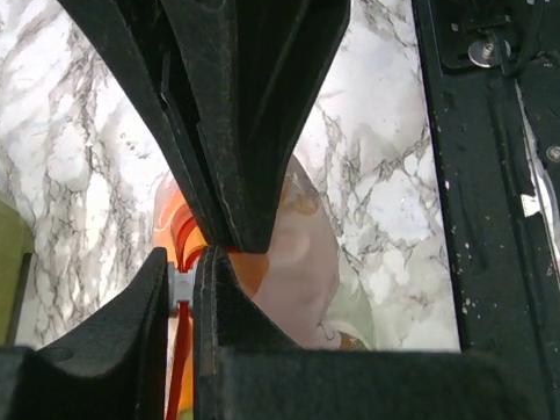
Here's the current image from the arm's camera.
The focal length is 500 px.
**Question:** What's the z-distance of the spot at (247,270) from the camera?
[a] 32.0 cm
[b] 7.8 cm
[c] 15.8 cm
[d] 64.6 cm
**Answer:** c

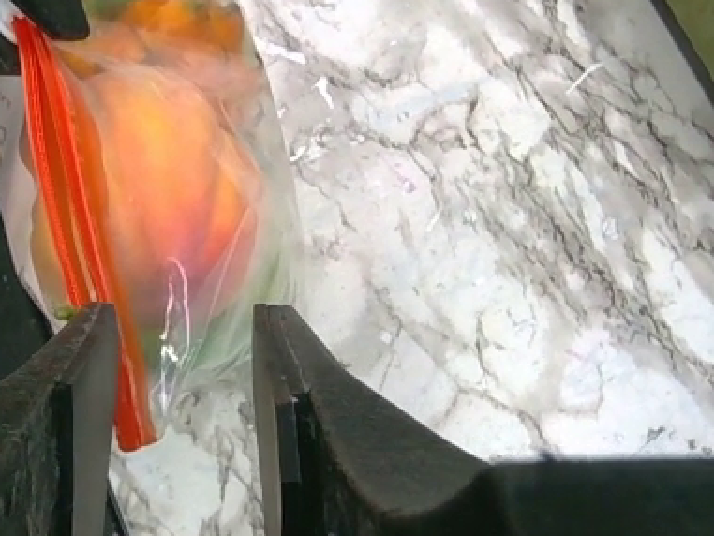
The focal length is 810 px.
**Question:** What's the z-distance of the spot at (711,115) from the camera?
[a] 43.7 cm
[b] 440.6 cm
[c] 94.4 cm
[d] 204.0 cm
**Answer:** a

